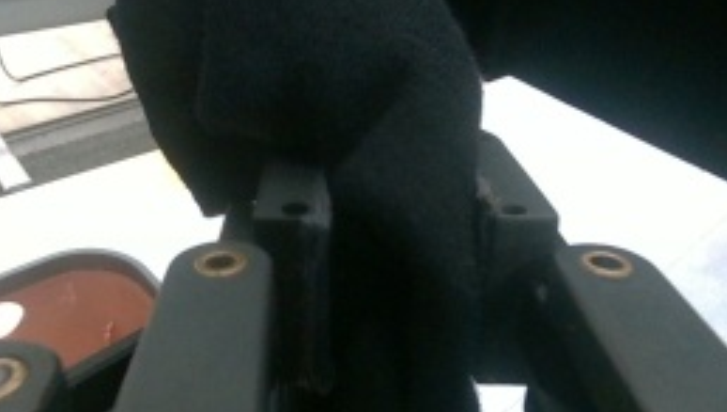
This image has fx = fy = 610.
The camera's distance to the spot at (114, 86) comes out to 200 cm.
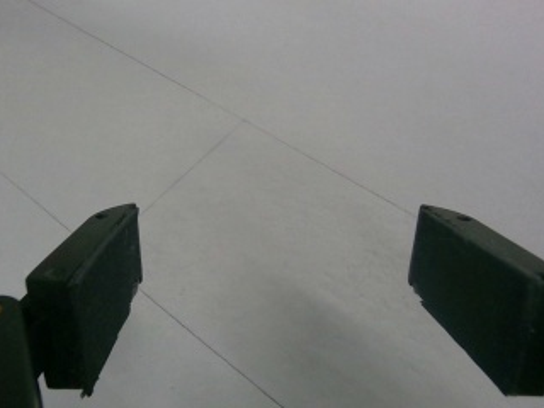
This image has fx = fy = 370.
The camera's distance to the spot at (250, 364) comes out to 12 cm.
